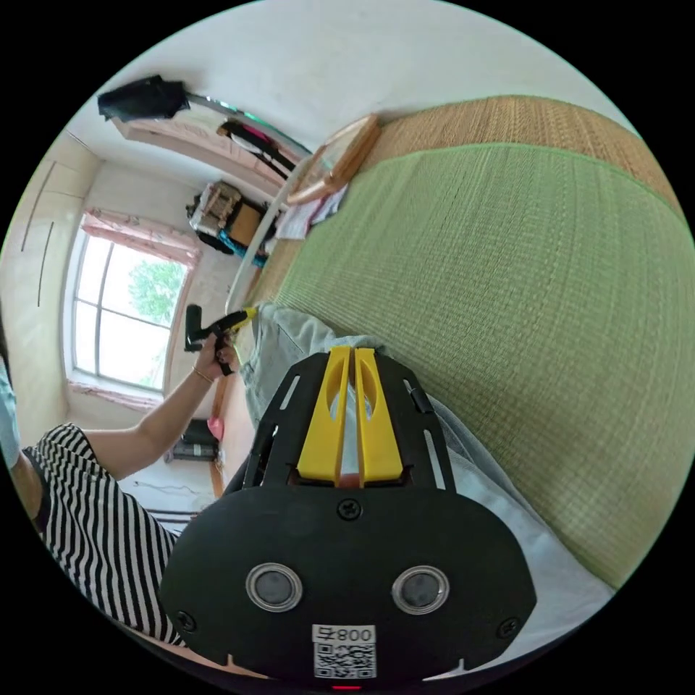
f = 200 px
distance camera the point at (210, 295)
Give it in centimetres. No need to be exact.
304 cm from the camera.
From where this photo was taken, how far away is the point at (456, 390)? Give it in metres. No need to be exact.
Roughly 0.25 m from the viewpoint.
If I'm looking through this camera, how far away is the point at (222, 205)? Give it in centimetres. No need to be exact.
About 179 cm.
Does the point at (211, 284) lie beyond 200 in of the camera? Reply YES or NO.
NO.
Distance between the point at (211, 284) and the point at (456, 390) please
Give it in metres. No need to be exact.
Just about 3.98 m.
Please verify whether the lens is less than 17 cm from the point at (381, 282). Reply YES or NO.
NO.
